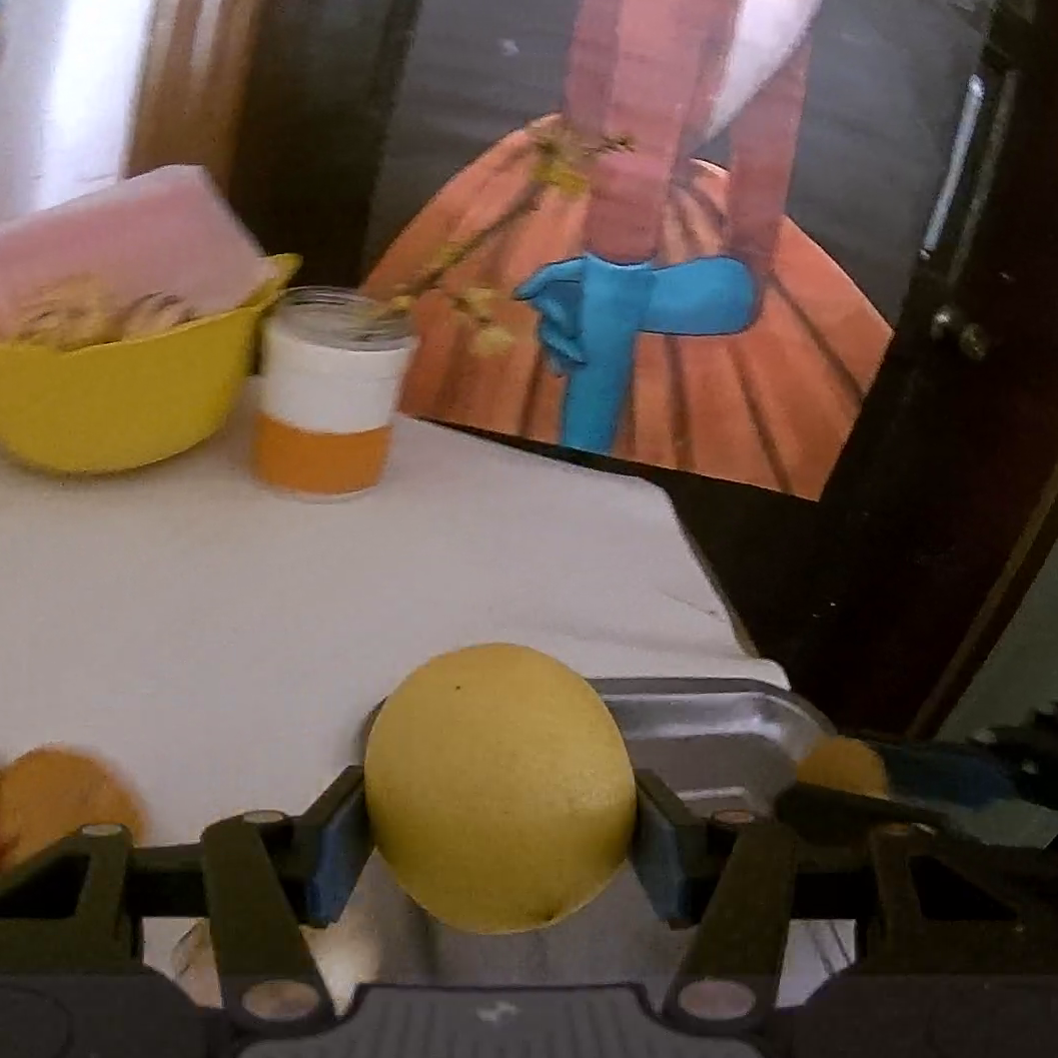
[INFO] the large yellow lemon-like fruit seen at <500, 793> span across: 4.7 cm
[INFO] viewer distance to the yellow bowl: 32.6 cm
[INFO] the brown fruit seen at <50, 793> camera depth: 17.2 cm
